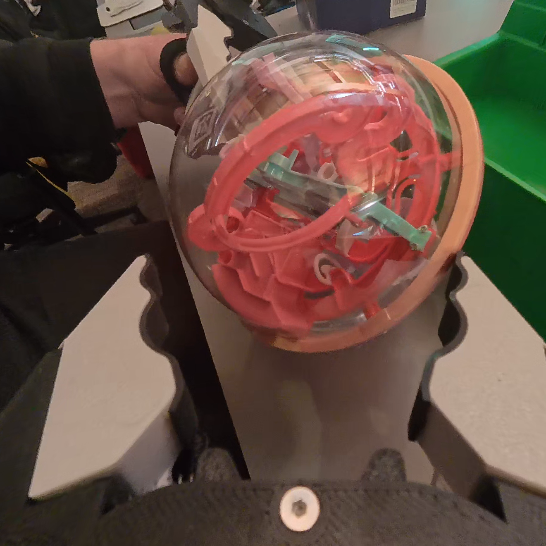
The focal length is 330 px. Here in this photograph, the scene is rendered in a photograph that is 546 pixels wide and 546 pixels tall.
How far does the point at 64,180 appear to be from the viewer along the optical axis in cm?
106.0

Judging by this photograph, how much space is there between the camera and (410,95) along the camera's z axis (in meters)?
0.125

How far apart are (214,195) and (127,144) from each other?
5.318 ft

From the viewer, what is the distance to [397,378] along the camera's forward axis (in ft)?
0.685

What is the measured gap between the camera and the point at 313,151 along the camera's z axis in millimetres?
124

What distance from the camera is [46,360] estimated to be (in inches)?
3.29

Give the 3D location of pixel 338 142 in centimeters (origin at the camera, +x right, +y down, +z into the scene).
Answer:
(2.5, -4.8, 12.2)

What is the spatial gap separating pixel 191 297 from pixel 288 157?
20.1 centimetres

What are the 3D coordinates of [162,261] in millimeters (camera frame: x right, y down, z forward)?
(-106, -12, 338)

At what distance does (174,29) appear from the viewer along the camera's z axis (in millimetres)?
712

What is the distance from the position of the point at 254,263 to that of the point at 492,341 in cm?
8.5

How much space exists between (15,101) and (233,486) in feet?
1.224

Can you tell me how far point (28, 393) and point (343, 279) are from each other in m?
0.098

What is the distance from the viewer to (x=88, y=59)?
1.006ft

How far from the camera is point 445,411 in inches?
2.52

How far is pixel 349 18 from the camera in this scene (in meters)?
0.489

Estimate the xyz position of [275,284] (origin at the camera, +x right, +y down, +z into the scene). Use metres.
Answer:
(0.002, 0.004, 0.134)
